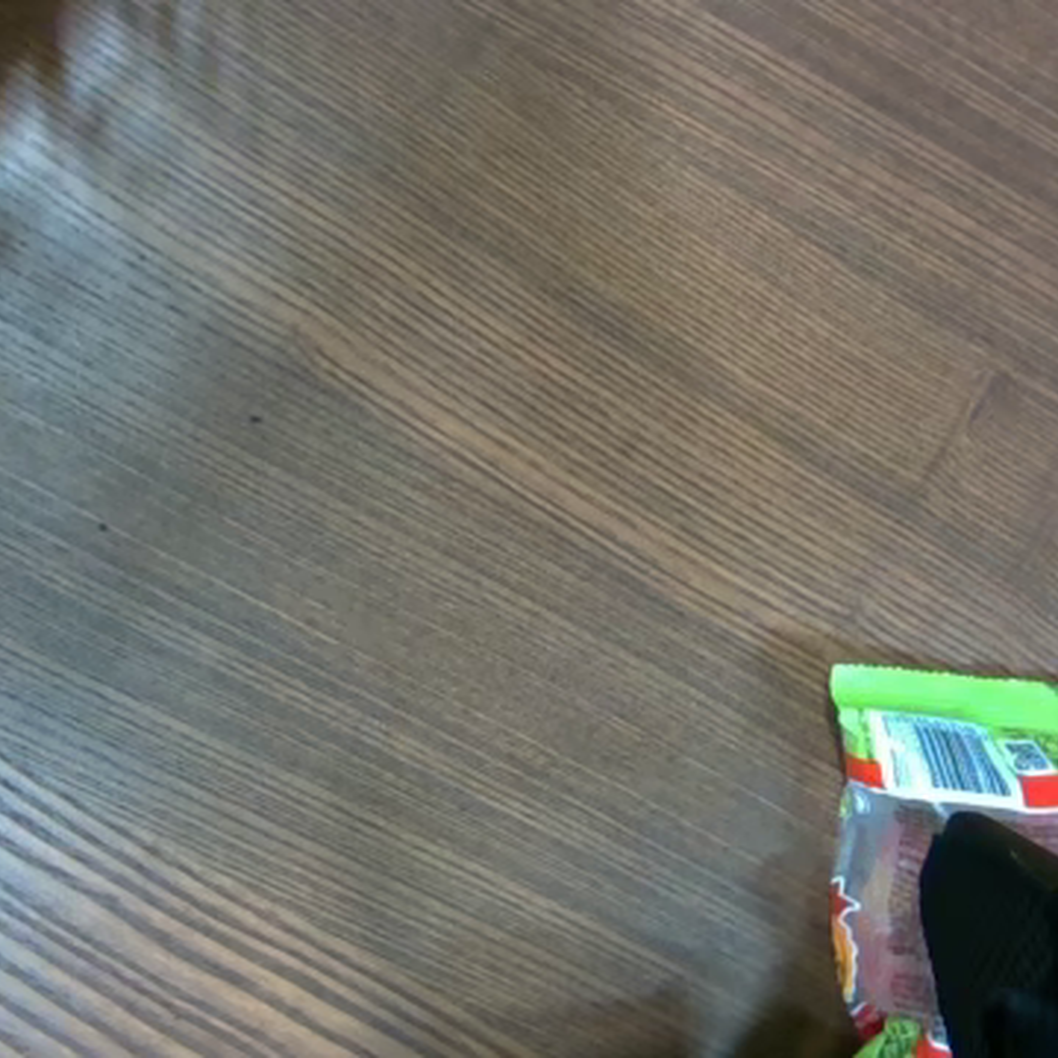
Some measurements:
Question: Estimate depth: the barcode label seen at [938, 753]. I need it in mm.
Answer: Close to 254 millimeters.

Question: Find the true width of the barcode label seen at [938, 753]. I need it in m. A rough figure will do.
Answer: My estimate is 0.02 meters.

